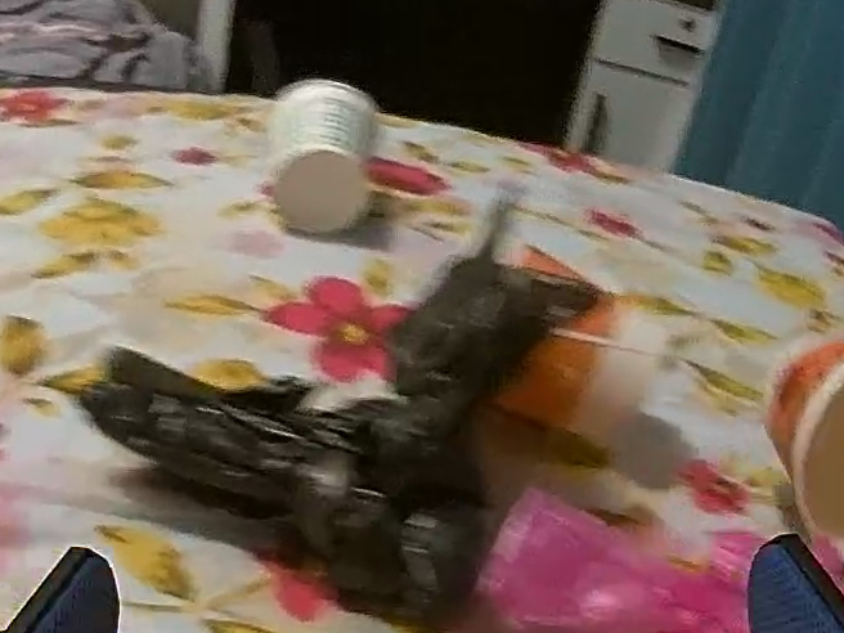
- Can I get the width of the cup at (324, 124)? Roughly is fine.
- Approximately 53 millimetres.
